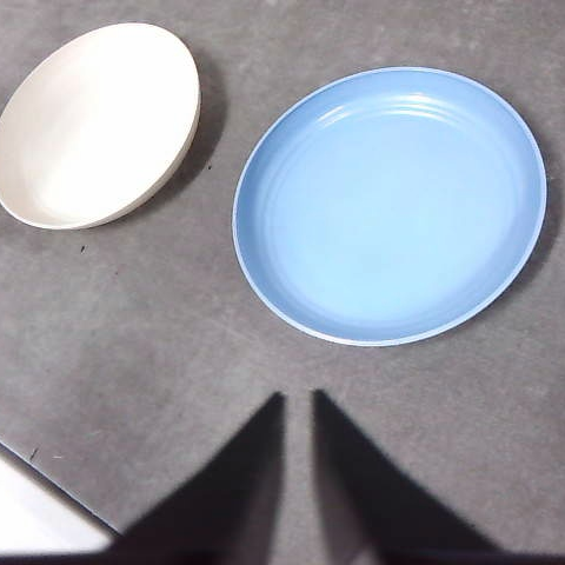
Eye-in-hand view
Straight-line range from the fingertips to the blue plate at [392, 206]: 25.6 centimetres.
